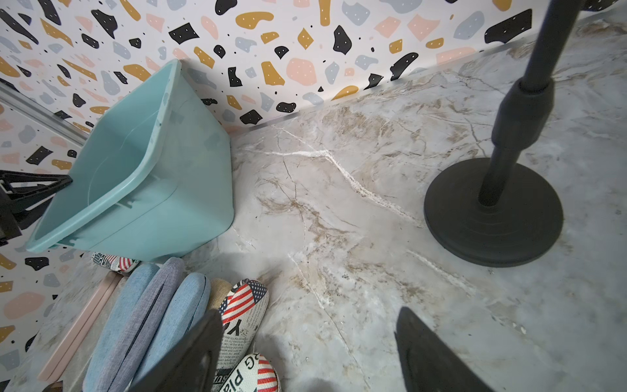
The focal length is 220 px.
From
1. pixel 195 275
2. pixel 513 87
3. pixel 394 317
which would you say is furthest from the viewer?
pixel 195 275

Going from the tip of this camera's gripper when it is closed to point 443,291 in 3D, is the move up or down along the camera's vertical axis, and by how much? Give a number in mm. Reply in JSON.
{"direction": "down", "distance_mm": 40}

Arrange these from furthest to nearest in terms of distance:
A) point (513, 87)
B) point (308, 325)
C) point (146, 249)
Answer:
1. point (146, 249)
2. point (308, 325)
3. point (513, 87)

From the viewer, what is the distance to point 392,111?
14.04 inches

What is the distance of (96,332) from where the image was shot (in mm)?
363

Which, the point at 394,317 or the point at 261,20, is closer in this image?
the point at 394,317

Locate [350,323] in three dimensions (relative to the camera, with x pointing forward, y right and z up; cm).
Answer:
(24.1, 4.6, -13.2)

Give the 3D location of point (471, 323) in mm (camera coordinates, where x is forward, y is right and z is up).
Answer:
(199, 148, -109)

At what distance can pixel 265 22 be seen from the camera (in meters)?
0.369

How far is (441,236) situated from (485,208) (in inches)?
1.92

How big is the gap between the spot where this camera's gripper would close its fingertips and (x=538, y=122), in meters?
0.165

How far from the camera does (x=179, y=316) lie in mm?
263

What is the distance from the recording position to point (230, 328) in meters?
0.237

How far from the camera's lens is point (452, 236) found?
0.225 meters

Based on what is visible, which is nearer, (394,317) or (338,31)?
(394,317)

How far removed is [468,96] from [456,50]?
108 mm

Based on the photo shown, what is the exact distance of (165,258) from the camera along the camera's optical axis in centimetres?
39.5

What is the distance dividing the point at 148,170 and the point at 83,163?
26.4 cm

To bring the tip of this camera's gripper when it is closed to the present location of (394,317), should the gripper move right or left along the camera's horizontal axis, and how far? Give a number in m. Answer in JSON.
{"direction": "right", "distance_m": 0.088}

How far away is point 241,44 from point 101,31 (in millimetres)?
265

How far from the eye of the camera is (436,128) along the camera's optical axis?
1.009 feet

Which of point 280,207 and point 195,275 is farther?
point 280,207

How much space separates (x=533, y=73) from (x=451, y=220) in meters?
0.147

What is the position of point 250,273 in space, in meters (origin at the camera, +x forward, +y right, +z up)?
(0.329, -0.087, -0.110)

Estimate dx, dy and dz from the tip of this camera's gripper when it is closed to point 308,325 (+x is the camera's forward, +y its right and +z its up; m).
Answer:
(0.164, -0.001, -0.093)

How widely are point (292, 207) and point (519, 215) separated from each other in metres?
0.269

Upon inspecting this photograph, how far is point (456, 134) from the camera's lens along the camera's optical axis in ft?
0.952
